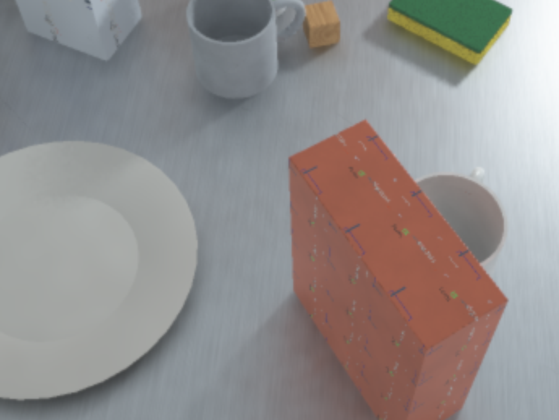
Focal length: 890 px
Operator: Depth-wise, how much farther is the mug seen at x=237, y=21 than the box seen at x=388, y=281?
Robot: Approximately 14.1 inches
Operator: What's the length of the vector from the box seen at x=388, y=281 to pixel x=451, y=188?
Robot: Approximately 7.6 inches
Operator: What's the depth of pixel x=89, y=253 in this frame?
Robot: Approximately 31.8 inches
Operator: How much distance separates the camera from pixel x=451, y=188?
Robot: Approximately 28.6 inches
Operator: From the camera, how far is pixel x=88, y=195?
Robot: Approximately 33.0 inches
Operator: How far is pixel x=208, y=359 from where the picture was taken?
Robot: Approximately 29.9 inches
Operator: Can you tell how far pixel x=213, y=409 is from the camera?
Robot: Approximately 29.0 inches
